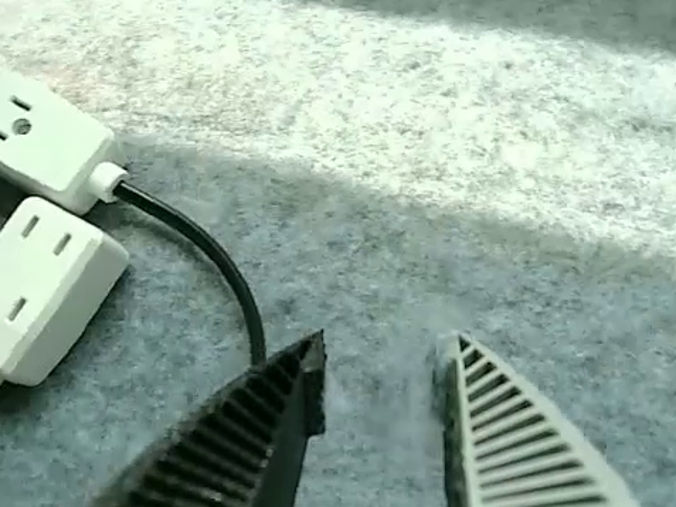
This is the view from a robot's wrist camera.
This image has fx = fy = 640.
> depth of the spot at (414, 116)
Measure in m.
0.213 m
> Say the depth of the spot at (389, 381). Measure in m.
0.178 m
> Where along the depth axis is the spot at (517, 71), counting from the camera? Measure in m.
0.217 m
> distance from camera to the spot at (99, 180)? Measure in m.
0.196 m
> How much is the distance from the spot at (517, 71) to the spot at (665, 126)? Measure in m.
0.050 m
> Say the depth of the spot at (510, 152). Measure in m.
0.204 m
